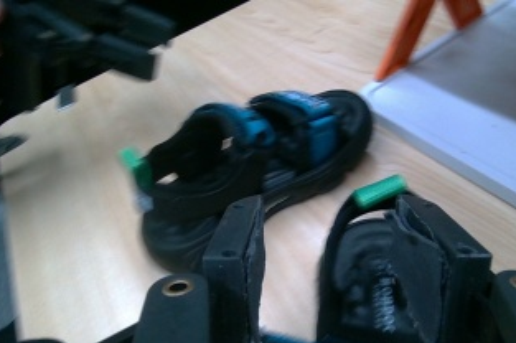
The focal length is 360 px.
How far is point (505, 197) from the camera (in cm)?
23.1
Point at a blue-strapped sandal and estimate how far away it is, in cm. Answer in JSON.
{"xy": [309, 126], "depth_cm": 23.9}
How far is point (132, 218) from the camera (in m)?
0.29
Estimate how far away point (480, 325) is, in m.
0.07
